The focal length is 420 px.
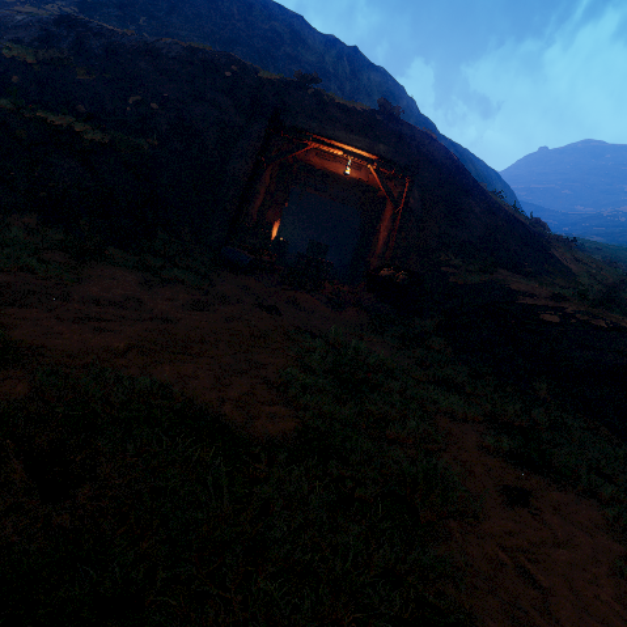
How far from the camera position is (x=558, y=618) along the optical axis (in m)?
2.28

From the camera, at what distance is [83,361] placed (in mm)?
4097

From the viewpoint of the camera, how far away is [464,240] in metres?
16.2

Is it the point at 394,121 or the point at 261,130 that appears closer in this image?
the point at 261,130

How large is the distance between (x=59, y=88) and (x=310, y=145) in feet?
30.0

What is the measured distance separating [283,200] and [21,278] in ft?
43.4

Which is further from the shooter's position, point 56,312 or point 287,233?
point 287,233

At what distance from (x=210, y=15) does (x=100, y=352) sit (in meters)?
41.8

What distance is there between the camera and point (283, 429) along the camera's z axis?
395 cm

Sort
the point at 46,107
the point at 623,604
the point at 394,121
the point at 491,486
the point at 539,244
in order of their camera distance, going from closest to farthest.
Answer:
1. the point at 623,604
2. the point at 491,486
3. the point at 46,107
4. the point at 539,244
5. the point at 394,121

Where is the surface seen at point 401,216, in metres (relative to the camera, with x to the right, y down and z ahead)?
(2.93, -3.18, 13.95)

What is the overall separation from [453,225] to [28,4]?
2861 cm

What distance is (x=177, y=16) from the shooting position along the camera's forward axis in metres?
35.2

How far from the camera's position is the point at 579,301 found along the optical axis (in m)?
10.8

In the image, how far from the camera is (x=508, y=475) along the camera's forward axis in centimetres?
440

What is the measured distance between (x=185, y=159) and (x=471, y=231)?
36.1ft

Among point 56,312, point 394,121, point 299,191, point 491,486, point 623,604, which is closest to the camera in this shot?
point 623,604

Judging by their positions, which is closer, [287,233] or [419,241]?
[419,241]

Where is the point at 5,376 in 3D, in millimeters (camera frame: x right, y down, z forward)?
(-2447, 511, 3462)

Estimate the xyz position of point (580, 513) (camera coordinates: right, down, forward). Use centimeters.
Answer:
(268, 201, 395)

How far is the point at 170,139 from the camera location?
15280 millimetres

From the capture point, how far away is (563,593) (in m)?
2.50

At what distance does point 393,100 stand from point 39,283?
52.3 metres
